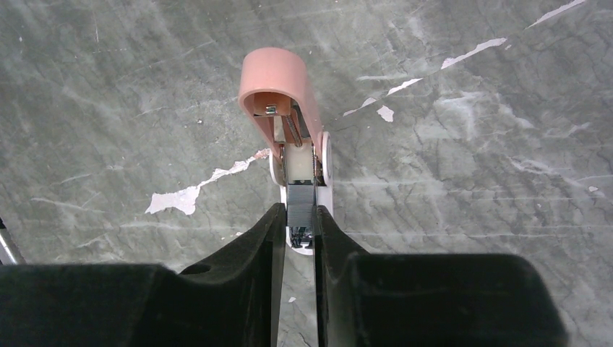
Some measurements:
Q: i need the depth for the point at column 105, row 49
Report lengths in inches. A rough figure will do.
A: 7 in
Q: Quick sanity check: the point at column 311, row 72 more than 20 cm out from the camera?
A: no
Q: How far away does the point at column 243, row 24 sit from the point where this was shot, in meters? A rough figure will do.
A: 0.16 m
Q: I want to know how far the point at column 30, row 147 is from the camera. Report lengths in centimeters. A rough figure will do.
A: 20 cm
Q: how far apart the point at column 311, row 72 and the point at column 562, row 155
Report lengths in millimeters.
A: 130 mm
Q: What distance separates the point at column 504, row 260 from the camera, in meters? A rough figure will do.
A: 0.03 m
